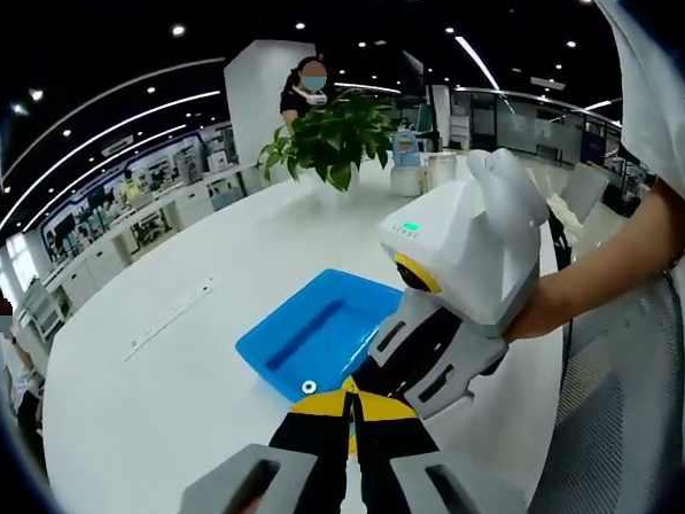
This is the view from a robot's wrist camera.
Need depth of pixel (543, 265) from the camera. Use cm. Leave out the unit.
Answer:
34.0
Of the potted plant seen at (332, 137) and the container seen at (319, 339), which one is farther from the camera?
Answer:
potted plant
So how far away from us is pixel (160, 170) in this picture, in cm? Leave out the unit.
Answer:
358.9
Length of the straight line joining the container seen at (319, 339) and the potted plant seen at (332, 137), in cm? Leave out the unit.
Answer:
45.5
